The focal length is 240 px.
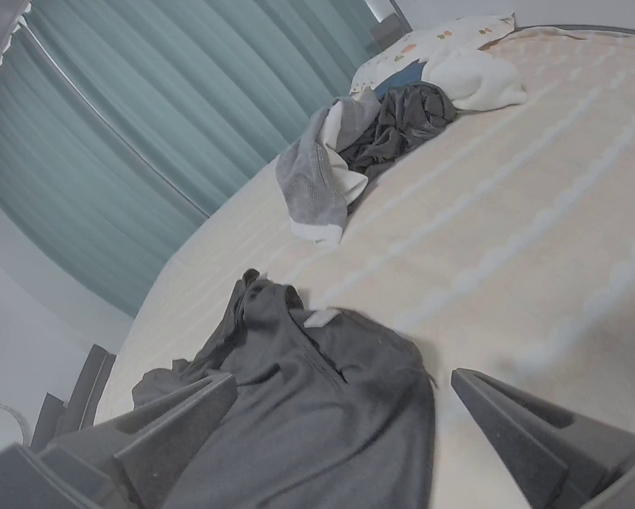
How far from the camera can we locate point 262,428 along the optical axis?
190 mm

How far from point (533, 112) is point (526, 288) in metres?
0.27

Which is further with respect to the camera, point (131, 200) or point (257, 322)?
point (131, 200)

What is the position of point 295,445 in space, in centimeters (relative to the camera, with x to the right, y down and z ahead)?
(-2.0, 15.4, 15.9)

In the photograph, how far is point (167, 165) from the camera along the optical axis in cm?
143.1

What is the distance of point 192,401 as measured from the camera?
0.211ft

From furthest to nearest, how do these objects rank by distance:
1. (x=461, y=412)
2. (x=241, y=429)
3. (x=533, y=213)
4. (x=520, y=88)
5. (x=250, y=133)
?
1. (x=250, y=133)
2. (x=520, y=88)
3. (x=241, y=429)
4. (x=533, y=213)
5. (x=461, y=412)

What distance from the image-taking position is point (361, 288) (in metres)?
0.23

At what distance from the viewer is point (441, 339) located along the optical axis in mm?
147

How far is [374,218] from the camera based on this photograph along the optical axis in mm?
289

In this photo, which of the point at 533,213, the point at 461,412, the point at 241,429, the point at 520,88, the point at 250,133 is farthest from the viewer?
the point at 250,133

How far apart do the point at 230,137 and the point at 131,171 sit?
30.88 inches

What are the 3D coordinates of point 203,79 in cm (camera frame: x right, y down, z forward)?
(-70.8, -104.7, 116.4)

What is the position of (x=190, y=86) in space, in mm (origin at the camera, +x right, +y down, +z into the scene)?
(-793, -1014, 1173)

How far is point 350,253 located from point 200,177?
1.60 metres

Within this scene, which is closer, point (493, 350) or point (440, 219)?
point (493, 350)

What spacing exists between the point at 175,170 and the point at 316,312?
1.70 m

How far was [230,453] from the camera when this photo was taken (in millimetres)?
192

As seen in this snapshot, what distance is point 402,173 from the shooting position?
317 millimetres

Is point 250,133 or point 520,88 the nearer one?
point 520,88

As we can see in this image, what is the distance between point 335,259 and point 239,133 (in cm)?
145.3

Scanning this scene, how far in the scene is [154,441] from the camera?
0.05 m

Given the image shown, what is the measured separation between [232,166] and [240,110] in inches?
14.64
